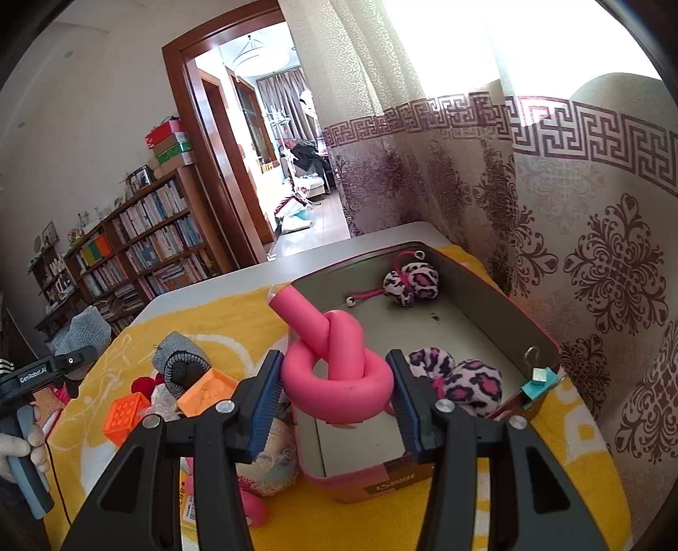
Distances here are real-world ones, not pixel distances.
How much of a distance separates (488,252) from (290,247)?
8.310ft

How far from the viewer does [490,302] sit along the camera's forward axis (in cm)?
19.9

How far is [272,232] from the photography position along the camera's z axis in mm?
2946

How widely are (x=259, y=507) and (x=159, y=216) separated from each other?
1809 millimetres

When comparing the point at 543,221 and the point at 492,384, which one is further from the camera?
the point at 543,221

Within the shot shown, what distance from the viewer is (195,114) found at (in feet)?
3.945

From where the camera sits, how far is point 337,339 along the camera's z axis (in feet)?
0.364

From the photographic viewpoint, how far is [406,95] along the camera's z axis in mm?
306

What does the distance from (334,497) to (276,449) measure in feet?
0.165

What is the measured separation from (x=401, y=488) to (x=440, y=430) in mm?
110

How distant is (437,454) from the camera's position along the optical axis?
62mm

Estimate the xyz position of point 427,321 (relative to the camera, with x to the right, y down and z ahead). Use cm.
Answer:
(10.0, 3.5, 26.6)

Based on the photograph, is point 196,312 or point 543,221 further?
point 196,312

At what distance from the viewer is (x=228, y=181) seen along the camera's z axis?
155.3 cm

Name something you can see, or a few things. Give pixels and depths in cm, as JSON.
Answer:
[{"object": "pale yarn ball", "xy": [271, 462], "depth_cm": 13.6}, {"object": "blue clip", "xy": [537, 385], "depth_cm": 10.5}, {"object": "pink knotted foam tube", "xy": [339, 369], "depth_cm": 10.0}, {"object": "red tin", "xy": [465, 326], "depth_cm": 24.0}]

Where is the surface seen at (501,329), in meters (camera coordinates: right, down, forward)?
(0.145, 0.035, 0.192)

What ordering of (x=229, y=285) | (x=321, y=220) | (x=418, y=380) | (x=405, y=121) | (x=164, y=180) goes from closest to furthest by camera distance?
(x=418, y=380) < (x=405, y=121) < (x=229, y=285) < (x=164, y=180) < (x=321, y=220)

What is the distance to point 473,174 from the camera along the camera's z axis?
0.303 metres
